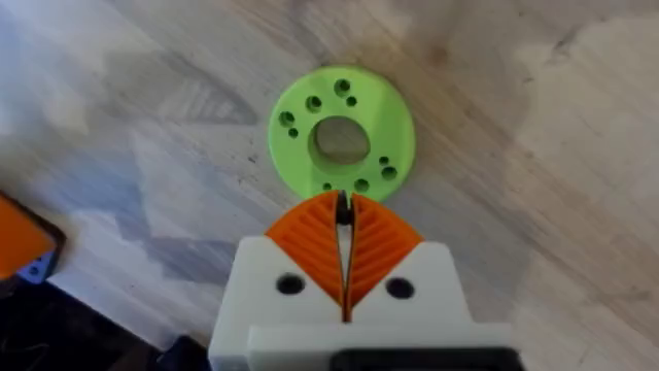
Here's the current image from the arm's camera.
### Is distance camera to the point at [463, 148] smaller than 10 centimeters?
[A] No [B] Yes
A

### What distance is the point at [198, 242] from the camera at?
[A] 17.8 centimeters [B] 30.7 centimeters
B

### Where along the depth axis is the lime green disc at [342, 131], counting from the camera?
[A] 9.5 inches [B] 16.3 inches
A

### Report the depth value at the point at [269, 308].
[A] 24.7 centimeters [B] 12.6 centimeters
B

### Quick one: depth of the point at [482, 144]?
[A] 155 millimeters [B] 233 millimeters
B

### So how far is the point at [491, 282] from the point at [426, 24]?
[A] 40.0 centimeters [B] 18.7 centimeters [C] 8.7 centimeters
B

